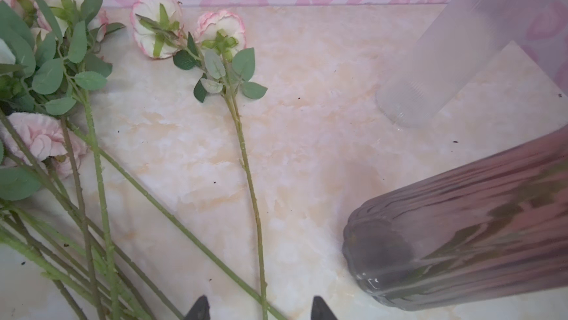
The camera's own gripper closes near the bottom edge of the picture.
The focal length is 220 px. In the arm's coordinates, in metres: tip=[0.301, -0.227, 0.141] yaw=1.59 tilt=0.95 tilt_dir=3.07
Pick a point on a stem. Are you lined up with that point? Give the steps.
Stem: pixel (230, 99)
Going straight down, the gripper lands at: (239, 307)
Gap right in the image ≈ -0.020 m
Gap up in the image ≈ 0.223 m
Image right, in the arm's axes = (cos(yaw), sin(yaw)) = (cos(1.59), sin(1.59)) = (-0.019, 1.000)
Image up, in the arm's axes = (-sin(yaw), cos(yaw)) = (-1.000, -0.019)
Move = gap right · image right + gap up · image up = -0.020 · (-0.019, 1.000) + 0.223 · (-1.000, -0.019) = (-0.223, -0.024) m
Goal = tip + move = (0.301, -0.227) + (-0.223, -0.024) = (0.078, -0.251) m
Length of the move = √((-0.223)² + (-0.024)²) = 0.224 m
Lined up (within 0.02 m)? 0.224 ≥ 0.02, so no
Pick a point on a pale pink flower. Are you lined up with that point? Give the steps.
Pale pink flower: pixel (41, 132)
Going straight down, the gripper lands at: (239, 307)
Gap right in the image ≈ -0.203 m
Gap up in the image ≈ 0.146 m
Image right, in the arm's axes = (cos(yaw), sin(yaw)) = (cos(1.59), sin(1.59)) = (-0.019, 1.000)
Image up, in the arm's axes = (-sin(yaw), cos(yaw)) = (-1.000, -0.019)
Move = gap right · image right + gap up · image up = -0.203 · (-0.019, 1.000) + 0.146 · (-1.000, -0.019) = (-0.142, -0.206) m
Goal = tip + move = (0.301, -0.227) + (-0.142, -0.206) = (0.159, -0.433) m
Length of the move = √((-0.142)² + (-0.206)²) = 0.250 m
Lined up (within 0.02 m)? 0.250 ≥ 0.02, so no
